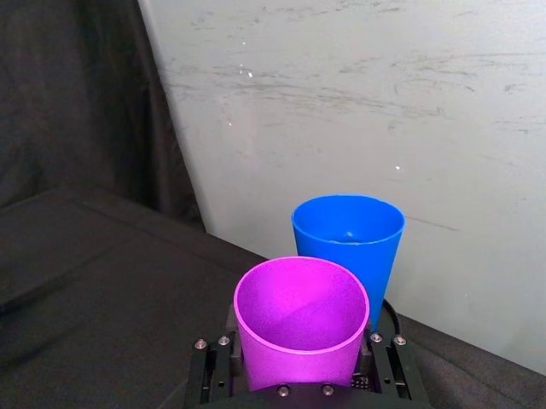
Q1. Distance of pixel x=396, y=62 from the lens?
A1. 19.5 inches from the camera.

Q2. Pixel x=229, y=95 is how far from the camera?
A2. 29.7 inches.

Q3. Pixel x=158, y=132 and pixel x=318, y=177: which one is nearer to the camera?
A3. Pixel x=318, y=177, by the look of it.

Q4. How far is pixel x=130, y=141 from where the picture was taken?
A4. About 32.5 inches from the camera.

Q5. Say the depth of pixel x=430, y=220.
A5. Roughly 22.4 inches.

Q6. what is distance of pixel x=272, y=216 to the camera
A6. 33.2 inches.

